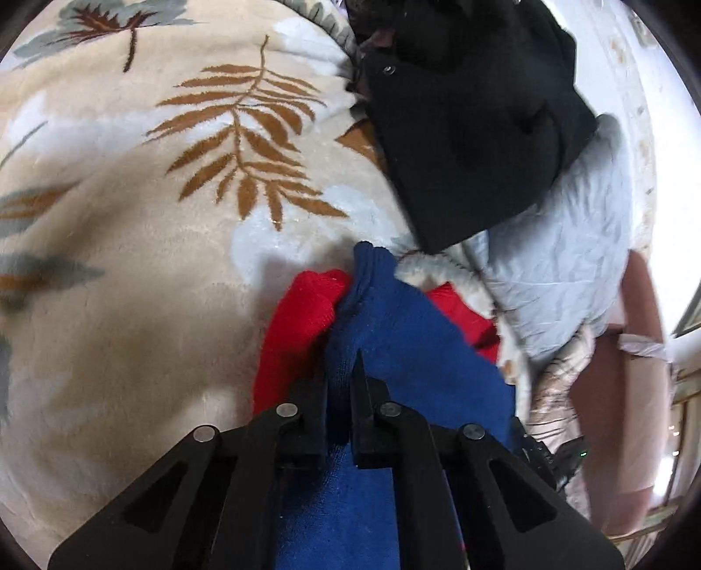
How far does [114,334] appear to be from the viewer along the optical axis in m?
0.073

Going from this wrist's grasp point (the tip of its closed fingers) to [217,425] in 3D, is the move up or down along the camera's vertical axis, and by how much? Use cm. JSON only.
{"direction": "down", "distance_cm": 2.5}

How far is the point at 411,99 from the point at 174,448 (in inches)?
10.80

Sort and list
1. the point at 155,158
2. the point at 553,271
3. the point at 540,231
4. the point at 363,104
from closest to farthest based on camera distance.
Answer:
the point at 155,158
the point at 363,104
the point at 540,231
the point at 553,271

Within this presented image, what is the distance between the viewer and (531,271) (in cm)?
28.7

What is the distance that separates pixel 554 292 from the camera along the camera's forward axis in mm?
322

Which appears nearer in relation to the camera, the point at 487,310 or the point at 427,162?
the point at 427,162

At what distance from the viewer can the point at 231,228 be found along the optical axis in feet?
0.393

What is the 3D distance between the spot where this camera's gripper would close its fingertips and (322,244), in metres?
0.069

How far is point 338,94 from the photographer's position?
0.654ft

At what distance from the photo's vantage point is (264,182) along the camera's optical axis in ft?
0.453

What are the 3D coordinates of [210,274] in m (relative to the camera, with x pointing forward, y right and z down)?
(0.110, -0.055, -0.005)

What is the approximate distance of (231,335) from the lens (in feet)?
0.367

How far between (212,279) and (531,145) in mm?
269

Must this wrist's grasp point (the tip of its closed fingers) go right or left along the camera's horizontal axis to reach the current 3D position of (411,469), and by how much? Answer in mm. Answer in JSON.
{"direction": "right", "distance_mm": 19}

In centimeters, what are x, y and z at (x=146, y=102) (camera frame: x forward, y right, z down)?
(9.1, -10.2, -9.9)

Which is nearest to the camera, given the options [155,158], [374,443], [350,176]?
[374,443]

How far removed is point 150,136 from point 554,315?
1.874 feet

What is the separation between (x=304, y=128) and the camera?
0.546 ft

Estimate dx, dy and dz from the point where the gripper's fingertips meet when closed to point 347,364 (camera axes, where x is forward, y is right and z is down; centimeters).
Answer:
(-2.4, 0.5, -0.3)

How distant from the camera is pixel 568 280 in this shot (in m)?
0.311

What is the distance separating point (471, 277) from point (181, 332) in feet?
1.057

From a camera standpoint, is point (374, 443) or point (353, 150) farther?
point (353, 150)

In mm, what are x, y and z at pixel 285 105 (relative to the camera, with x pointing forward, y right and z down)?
(145, -33, -119)

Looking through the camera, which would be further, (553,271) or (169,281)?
(553,271)

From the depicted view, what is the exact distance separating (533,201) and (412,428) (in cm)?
26.1

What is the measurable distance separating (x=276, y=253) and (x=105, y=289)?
0.284 feet
